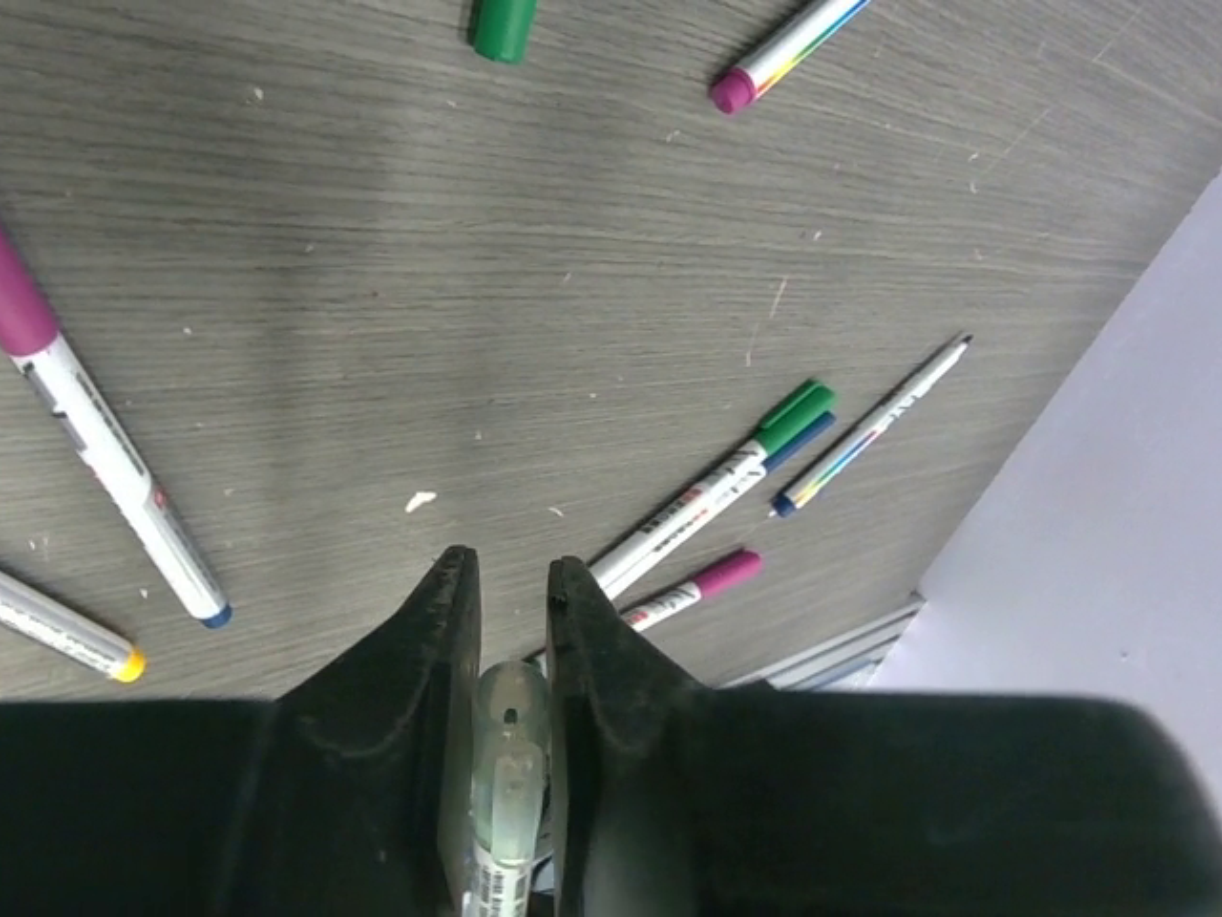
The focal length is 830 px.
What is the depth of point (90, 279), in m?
0.164
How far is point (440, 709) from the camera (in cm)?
9.2
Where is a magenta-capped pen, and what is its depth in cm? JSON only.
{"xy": [737, 568], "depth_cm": 41.5}
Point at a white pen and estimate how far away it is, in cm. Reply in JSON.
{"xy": [883, 415], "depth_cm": 40.8}
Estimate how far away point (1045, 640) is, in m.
0.625
